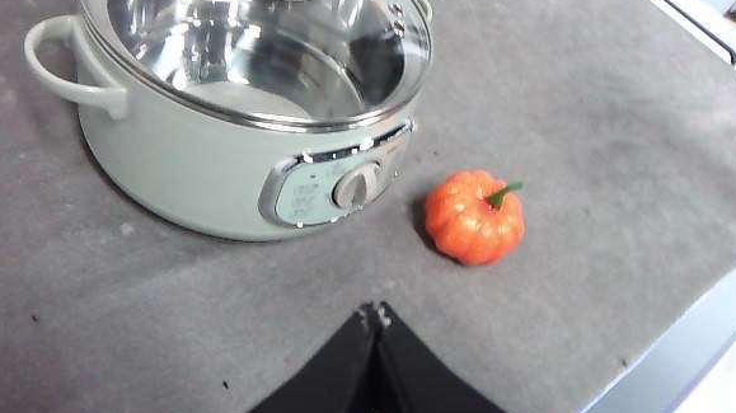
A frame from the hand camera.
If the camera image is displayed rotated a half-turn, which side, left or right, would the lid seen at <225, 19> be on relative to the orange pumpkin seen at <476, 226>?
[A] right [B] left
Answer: A
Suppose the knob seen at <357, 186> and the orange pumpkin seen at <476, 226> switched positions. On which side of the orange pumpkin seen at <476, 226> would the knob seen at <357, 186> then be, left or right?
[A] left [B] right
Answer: B
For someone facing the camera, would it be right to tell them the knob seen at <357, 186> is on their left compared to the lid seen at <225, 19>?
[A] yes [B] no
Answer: A
